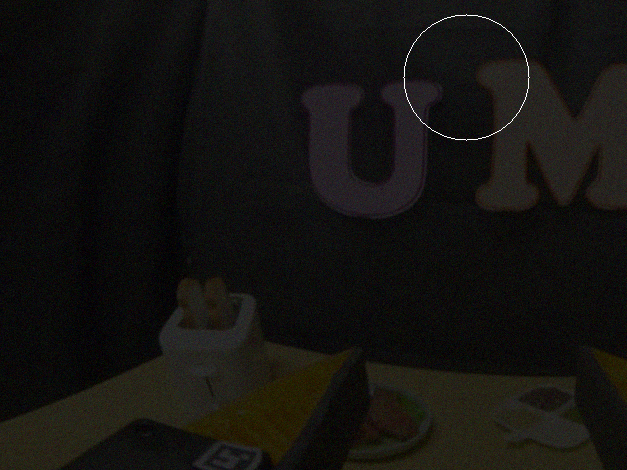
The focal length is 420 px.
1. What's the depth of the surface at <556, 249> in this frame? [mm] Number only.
652
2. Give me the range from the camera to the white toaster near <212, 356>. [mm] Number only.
554
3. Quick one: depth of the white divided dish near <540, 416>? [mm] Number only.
513
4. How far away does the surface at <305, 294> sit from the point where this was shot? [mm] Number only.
918
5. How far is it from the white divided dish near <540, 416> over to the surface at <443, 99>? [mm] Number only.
640
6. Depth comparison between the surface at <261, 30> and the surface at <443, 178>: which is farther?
surface at <261, 30>
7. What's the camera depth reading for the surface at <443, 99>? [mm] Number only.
708
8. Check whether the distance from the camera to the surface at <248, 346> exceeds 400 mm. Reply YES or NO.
YES.
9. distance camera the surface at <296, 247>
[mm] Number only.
905
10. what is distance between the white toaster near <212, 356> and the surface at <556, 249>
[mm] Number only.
593
